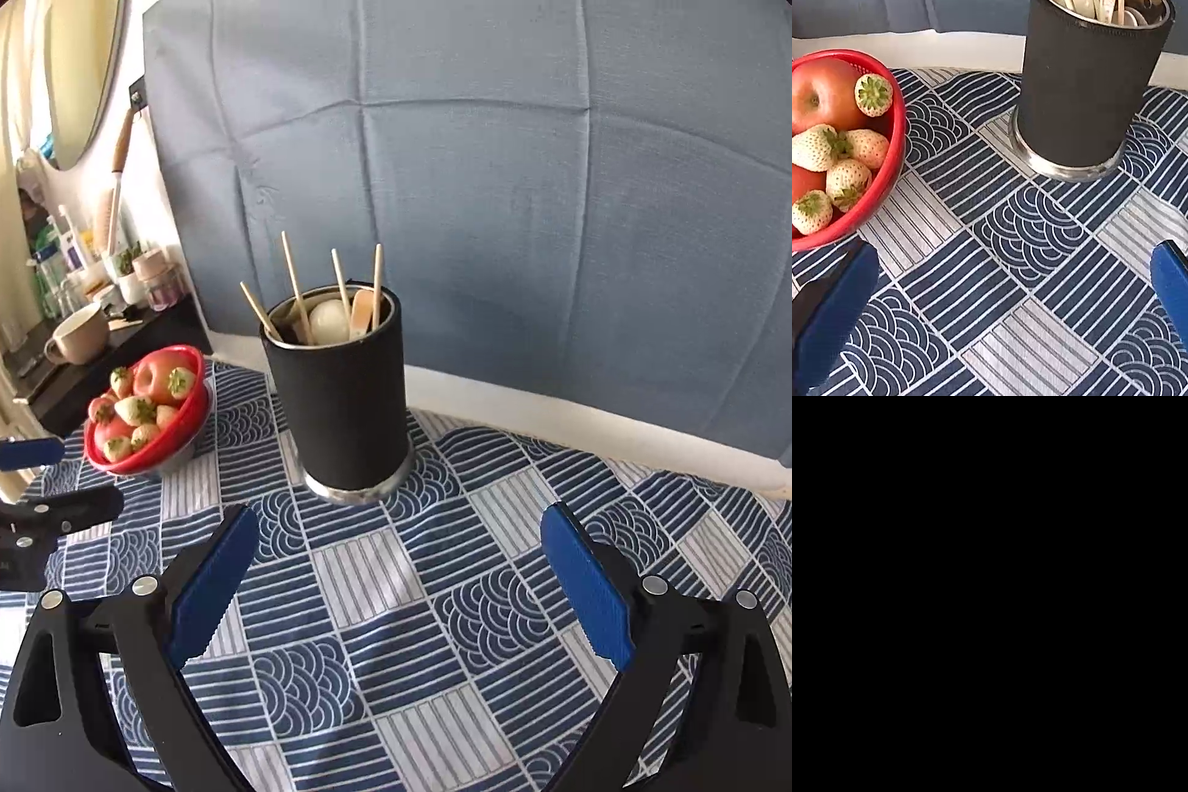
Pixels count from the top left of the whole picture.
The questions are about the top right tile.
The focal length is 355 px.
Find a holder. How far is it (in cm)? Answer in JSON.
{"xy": [1089, 95], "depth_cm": 24.7}
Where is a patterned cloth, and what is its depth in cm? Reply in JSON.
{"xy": [1014, 290], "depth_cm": 25.8}
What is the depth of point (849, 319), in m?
0.086
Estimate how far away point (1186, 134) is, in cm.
36.5
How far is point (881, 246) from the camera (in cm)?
27.2
